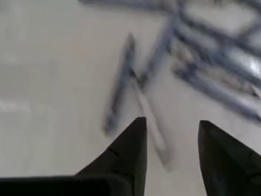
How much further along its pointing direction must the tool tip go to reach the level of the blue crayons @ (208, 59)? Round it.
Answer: Close to 0.11 meters.
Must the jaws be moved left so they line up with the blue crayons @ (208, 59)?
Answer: no
